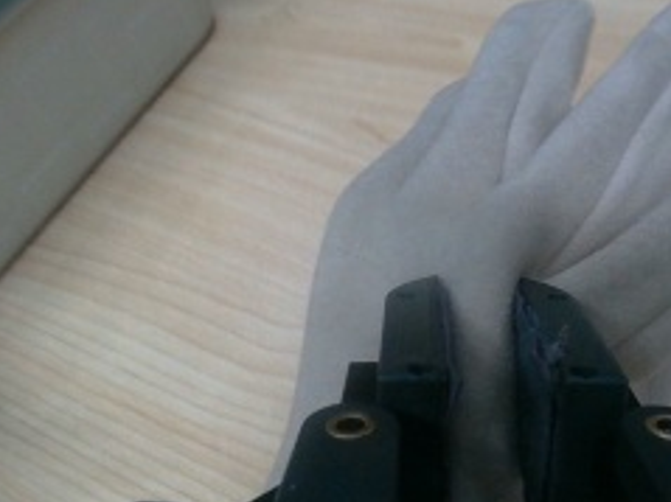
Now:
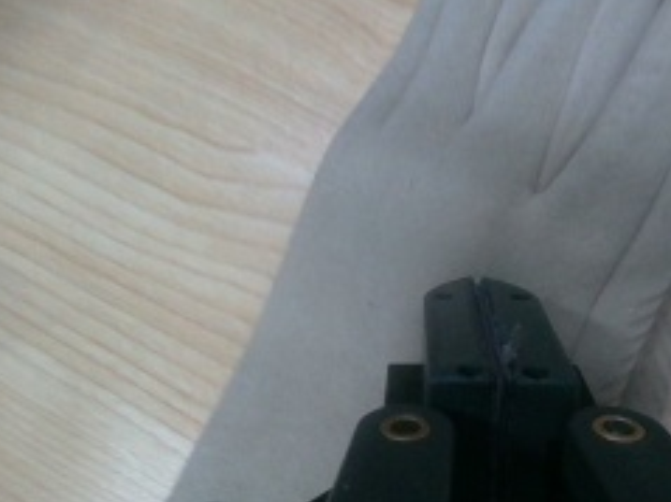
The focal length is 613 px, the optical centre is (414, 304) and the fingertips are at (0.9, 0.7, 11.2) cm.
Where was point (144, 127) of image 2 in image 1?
[214, 310]
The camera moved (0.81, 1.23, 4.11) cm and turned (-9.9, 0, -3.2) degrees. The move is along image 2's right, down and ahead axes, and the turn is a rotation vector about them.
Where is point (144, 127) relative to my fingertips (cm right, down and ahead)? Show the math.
Same point in image 1: (214, 310)
Lens distortion: small
Without the rotation = (214, 310) rotated by (9.9, 0, 3.2) degrees = (214, 192)
Parallax in x = 214 - 144 = 70 px
Pixels from centre = 214 - 414 = -200 px
Depth = (focal length * move right - pixels from centre * move ahead) / parallax = (613 * 0.81 - (-200) * 4.11) / 70 = (496.53 - (-822)) / 70 = 1318.53 / 70 = 18.8 cm
Right of the camera = (x - centre x) * depth / focal length = (144 - 414) * 18.8 / 613 = -8.3 cm
Down from the camera = (y - centre y) * depth / focal length = (127 - 304) * 18.8 / 613 = -5.4 cm
From the fingertips = (right, down, depth) - fingertips = (-8.3, -5.4, 18.8) - (0.9, 0.7, 11.2) = (-9.2, -6.1, 7.6) cm
Between the fingers? no
